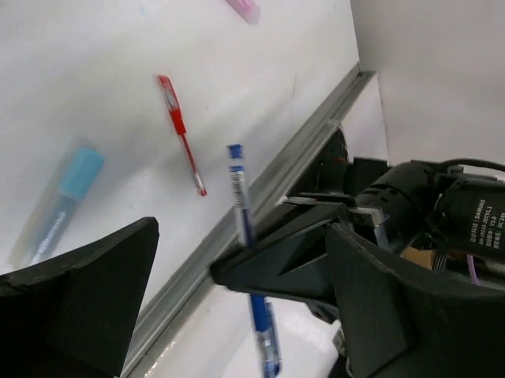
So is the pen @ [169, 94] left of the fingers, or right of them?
Going by the photo, left.

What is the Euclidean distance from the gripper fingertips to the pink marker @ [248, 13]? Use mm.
The pink marker @ [248, 13] is 340 millimetres away.

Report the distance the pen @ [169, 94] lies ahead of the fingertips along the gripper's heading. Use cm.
About 21.0 centimetres, forward only.

